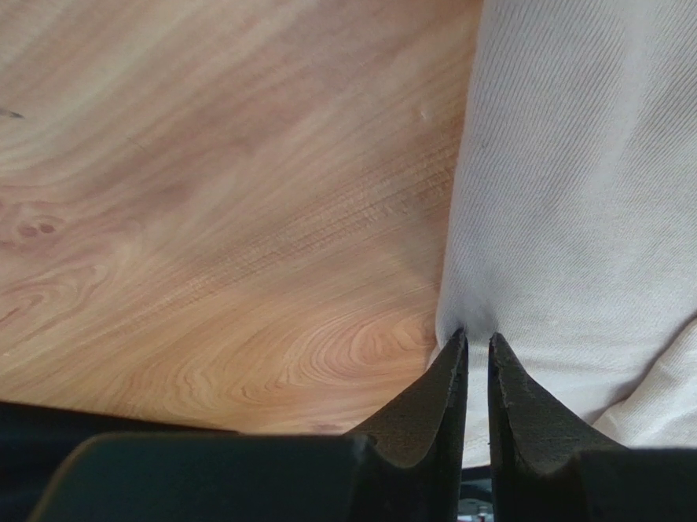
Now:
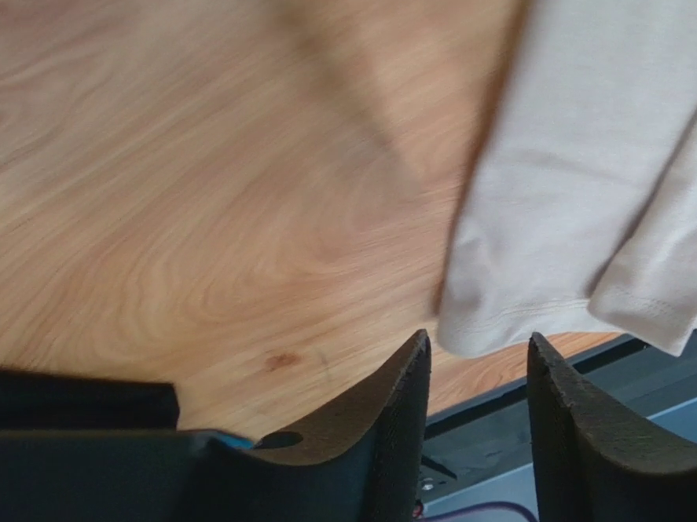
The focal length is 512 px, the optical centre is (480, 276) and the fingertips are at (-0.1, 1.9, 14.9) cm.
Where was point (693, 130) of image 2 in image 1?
[681, 339]
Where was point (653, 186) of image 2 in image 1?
[641, 370]
